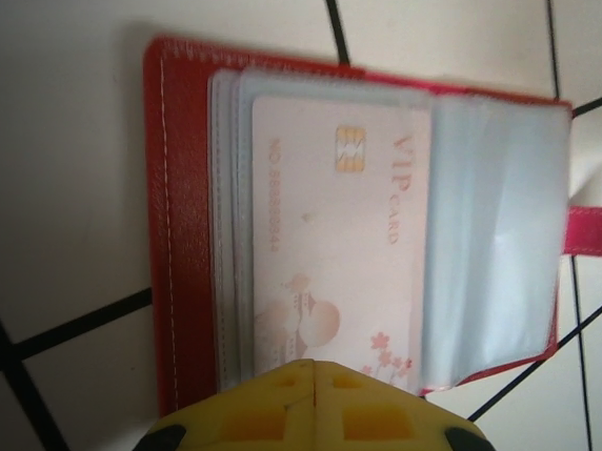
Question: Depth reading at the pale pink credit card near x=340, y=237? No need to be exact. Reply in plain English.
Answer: The range from the camera to the pale pink credit card near x=340, y=237 is 110 millimeters.

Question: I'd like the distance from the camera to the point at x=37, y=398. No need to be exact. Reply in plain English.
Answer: Seen from the camera, the point at x=37, y=398 lies at a depth of 88 millimeters.

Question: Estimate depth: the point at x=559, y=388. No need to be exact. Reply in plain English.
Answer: The point at x=559, y=388 appears at a camera distance of 192 millimeters.

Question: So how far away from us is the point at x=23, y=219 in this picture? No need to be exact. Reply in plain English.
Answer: The point at x=23, y=219 appears at a camera distance of 84 millimeters.

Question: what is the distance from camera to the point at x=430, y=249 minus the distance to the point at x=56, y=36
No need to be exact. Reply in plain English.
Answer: Compared with the point at x=56, y=36, the point at x=430, y=249 is farther from the lens by 46 millimeters.

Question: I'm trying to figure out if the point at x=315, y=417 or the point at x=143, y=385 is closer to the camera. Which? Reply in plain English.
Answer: Looking at the point at x=315, y=417 and the point at x=143, y=385, what sits nearer the lens is the point at x=315, y=417.

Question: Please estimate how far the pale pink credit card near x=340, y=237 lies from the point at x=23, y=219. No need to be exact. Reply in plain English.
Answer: The distance from the pale pink credit card near x=340, y=237 to the point at x=23, y=219 is 72 millimeters.

